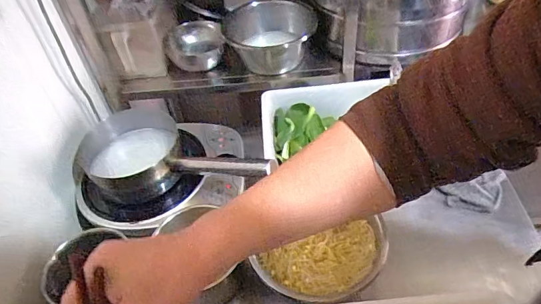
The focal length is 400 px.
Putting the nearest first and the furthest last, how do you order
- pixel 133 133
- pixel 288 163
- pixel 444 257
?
pixel 288 163
pixel 444 257
pixel 133 133

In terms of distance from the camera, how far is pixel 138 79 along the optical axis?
0.93 metres

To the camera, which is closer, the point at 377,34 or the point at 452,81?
the point at 452,81

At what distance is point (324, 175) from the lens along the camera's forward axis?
355 millimetres

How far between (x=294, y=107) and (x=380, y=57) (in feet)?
0.74

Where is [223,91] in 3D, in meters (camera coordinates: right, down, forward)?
(-0.110, -0.143, 0.948)

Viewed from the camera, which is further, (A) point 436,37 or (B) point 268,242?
(A) point 436,37

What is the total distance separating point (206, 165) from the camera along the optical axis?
69.4 centimetres

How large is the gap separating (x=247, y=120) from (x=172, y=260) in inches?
26.95

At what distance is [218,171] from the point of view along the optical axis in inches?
26.97

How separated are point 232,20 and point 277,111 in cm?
28.2

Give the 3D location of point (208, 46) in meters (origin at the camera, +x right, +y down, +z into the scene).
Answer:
(-0.152, -0.257, 0.984)

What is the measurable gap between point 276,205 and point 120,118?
593mm

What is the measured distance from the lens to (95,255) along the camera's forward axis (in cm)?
33.7

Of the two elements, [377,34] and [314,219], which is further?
[377,34]

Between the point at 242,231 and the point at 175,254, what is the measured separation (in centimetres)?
6.0

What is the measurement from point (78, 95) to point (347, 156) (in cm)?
64.0

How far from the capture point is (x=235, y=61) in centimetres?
92.1

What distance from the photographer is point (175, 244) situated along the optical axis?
347mm

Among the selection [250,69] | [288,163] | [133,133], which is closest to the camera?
[288,163]

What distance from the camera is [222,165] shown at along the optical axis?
2.222 ft

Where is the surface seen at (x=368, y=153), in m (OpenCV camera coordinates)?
(0.086, 0.001, 0.354)

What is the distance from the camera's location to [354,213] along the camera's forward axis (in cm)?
36.5
